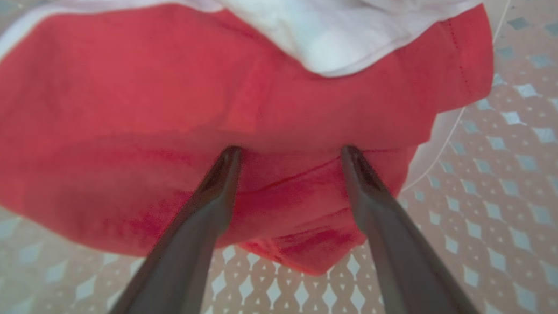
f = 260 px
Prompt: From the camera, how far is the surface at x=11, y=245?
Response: 0.106 m.

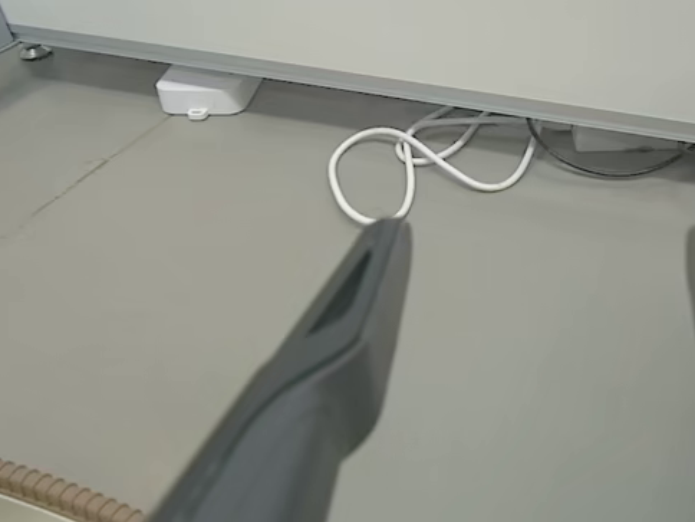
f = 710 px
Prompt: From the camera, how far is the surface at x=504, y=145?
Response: 0.705 m.

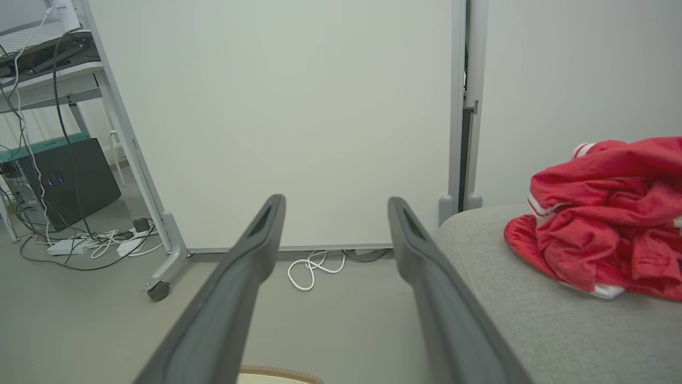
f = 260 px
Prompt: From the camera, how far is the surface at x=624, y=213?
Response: 0.225 m.

